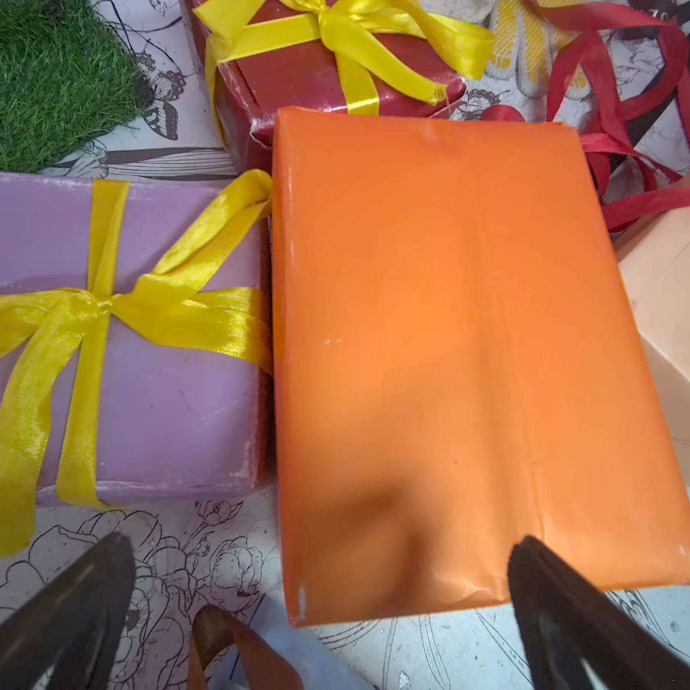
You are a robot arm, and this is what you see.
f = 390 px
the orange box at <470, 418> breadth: 0.139 meters
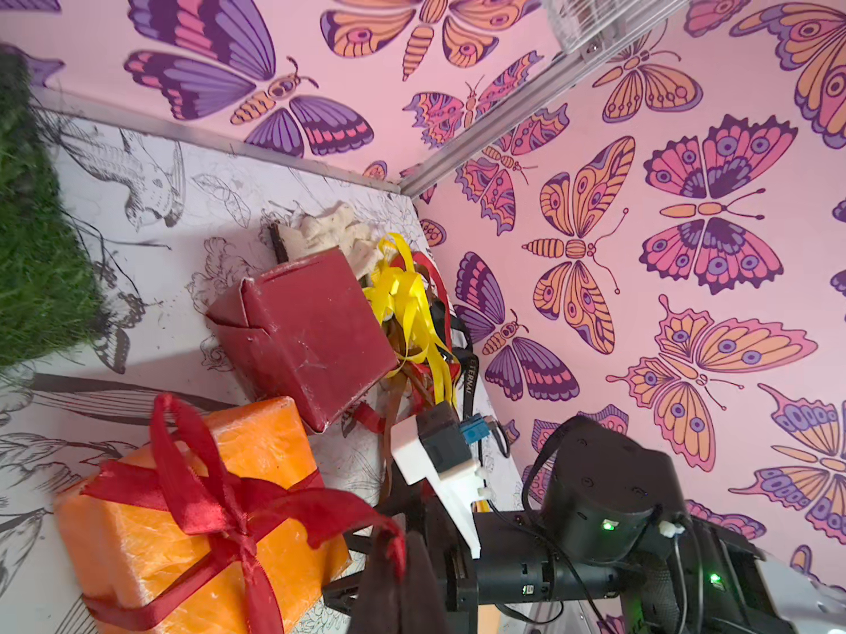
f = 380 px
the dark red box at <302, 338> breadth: 0.137 meters
